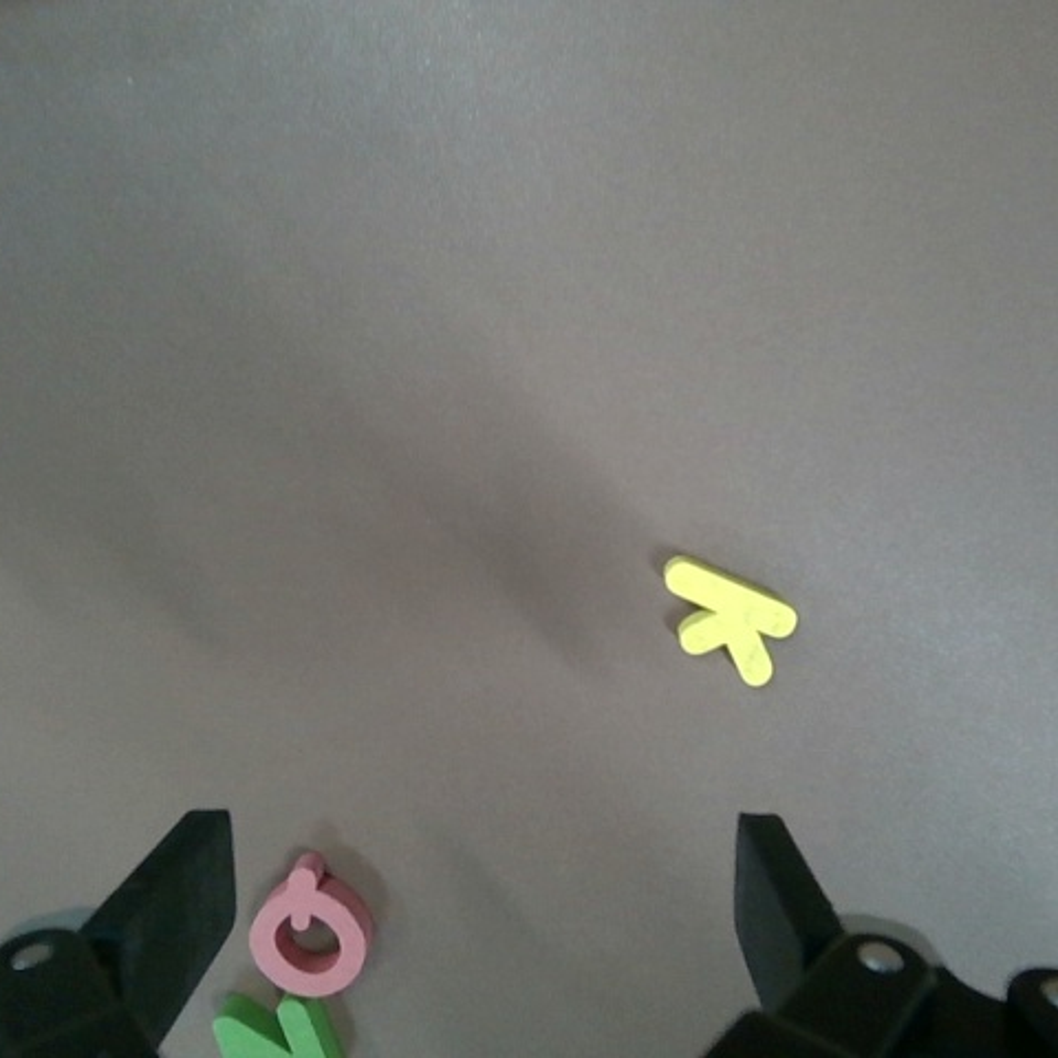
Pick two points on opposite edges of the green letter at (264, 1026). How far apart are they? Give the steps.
Actual span ≈ 3.3 cm
Opposite edges: (214, 1026), (331, 1026)
Span in the image = 331 - 214 = 117 px
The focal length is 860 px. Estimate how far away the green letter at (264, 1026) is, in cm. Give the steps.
Depth = focal length · actual span / span in the image = 860 · 3.3 / 117 = 24.3 cm
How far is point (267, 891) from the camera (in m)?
0.239
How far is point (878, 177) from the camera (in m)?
0.195
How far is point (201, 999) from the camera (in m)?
0.247
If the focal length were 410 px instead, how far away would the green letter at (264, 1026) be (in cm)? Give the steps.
Depth = focal length · actual span / span in the image = 410 · 3.3 / 117 = 11.6 cm
